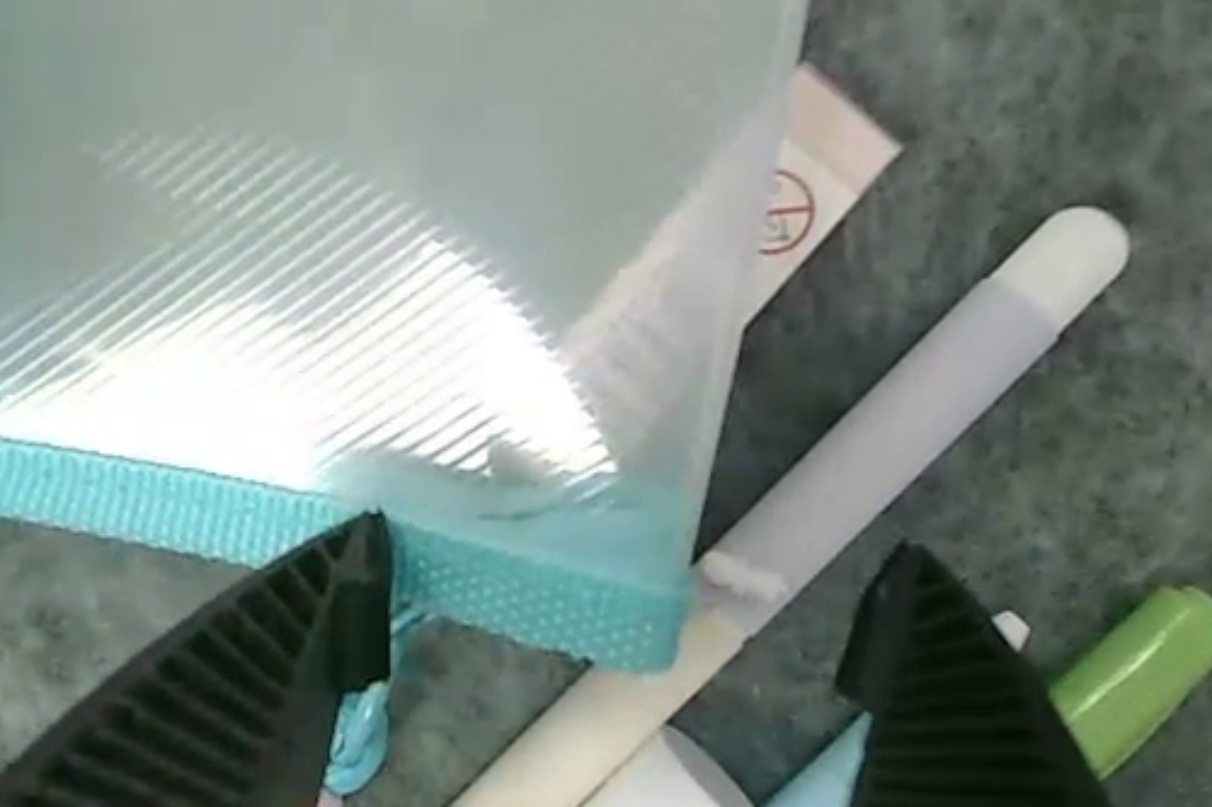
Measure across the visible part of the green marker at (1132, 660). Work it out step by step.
Actual size: about 1.4 cm
Opposite edges: (1106, 634), (1178, 706)
Size in pixels = sqrt((1178 - 1106)^2 + (706 - 634)^2) = 102 px
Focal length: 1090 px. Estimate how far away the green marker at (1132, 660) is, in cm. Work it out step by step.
Depth = focal length * actual size / size in pixels = 1090 * 1.4 / 102 = 15.0 cm
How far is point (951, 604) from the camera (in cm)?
11.0
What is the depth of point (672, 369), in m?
0.145
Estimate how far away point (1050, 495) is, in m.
0.153
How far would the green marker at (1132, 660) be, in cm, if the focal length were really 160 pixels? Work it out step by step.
Depth = focal length * actual size / size in pixels = 160 * 1.4 / 102 = 2.2 cm
